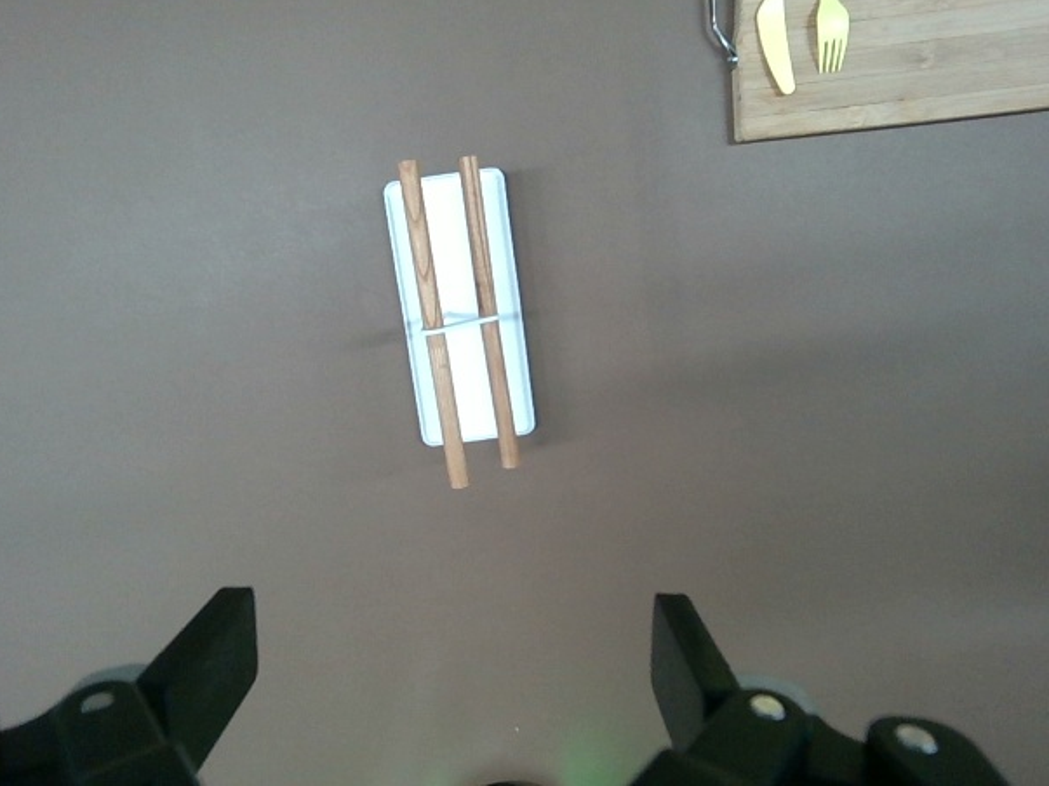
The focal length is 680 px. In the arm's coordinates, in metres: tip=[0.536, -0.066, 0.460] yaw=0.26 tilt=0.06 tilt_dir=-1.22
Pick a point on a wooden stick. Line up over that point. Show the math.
Wooden stick: at (470, 169)
Spot straight below the gripper: (482, 376)
Error right in the image ≈ -0.005 m
Error up in the image ≈ 0.162 m
Image right, in the arm's axes = (cos(yaw), sin(yaw)) = (cos(0.26), sin(0.26)) = (0.966, 0.257)
Image up, in the arm's axes = (-sin(yaw), cos(yaw)) = (-0.257, 0.966)
Move = error right × image right + error up × image up = -0.005 × (0.966, 0.257) + 0.162 × (-0.257, 0.966) = (-0.046, 0.155) m
New position = tip + move = (0.536, -0.066) + (-0.046, 0.155) = (0.490, 0.089) m
Length of the move = √((-0.046)² + 0.155²) = 0.162 m
Lined up to begin with (within 0.02 m)? 0.162 ≥ 0.02, so no
